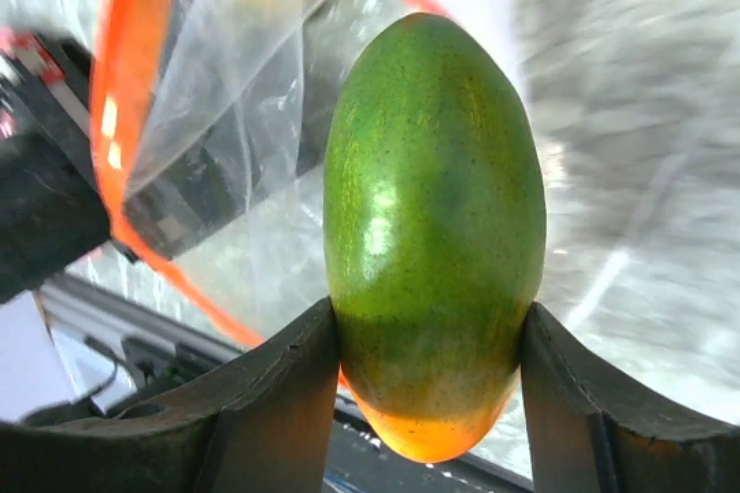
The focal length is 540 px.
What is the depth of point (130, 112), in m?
0.234
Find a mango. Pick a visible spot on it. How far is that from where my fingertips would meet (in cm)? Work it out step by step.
Where the fingertips would meet: pixel (429, 314), depth ~ 14.9 cm
Mango: pixel (432, 196), depth ~ 11.1 cm
Ahead = object depth - fingertip depth = 11.1 - 14.9 = -3.8 cm
Right of the fingertips ~ 0.2 cm
Down from the fingertips ~ -2.9 cm
Total distance = sqrt(ahead**2 + right**2 + down**2) = sqrt((-3.8)**2 + 0.2**2 + (-2.9)**2) = 4.8 cm
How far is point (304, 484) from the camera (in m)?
0.111
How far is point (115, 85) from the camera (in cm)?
23.1
